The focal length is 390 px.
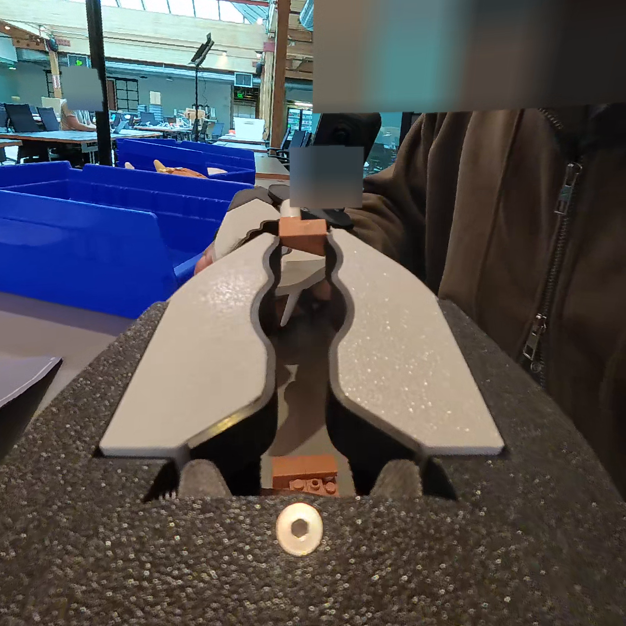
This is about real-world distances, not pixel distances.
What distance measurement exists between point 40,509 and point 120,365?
2.7 cm

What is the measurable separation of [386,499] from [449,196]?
0.376 metres

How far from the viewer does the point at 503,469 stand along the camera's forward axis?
0.212 feet

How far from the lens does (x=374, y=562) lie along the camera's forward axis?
0.169ft

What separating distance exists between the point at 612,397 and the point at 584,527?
222 mm

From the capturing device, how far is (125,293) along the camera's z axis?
1.085ft

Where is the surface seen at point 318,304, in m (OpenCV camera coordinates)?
(0.005, -0.014, 0.398)

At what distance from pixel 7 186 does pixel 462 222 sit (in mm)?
514

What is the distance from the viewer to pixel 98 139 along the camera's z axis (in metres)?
1.421

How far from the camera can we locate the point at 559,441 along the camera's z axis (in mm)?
68

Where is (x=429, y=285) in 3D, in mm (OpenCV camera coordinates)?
(127, -35, 428)

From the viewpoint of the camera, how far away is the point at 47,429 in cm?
6.8

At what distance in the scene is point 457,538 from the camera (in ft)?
0.176

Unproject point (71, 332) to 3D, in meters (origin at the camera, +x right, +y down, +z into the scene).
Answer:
(-0.200, 0.012, 0.319)

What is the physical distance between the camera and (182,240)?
19.87 inches

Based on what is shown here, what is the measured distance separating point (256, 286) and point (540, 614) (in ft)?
0.253

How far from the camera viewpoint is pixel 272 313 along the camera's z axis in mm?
105

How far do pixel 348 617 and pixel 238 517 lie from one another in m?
0.017
